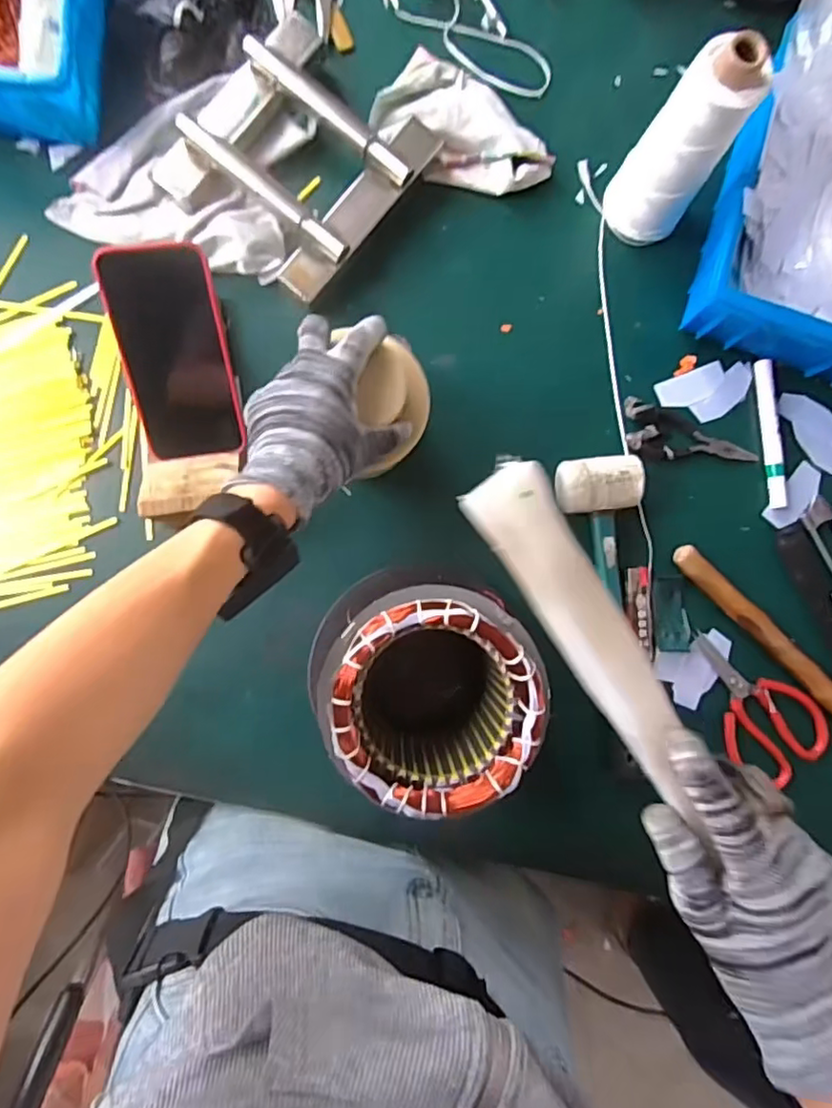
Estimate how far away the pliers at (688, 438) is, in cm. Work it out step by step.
Edges: (625, 419), (758, 461)
True size across the view: about 13.2 cm
Size in the image = sqrt((758 - 625)^2 + (461 - 419)^2) = 139 px
Focal length: about 610 px
Distance = focal length * true size / size in the image = 610 * 13.2 / 139 = 57.9 cm
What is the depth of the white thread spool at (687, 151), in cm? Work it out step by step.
Edges: (759, 32), (618, 239)
True size across the view: about 20.8 cm
Size in the image = sqrt((759 - 618)^2 + (239 - 32)^2) = 250 px
Distance = focal length * true size / size in the image = 610 * 20.8 / 250 = 50.8 cm
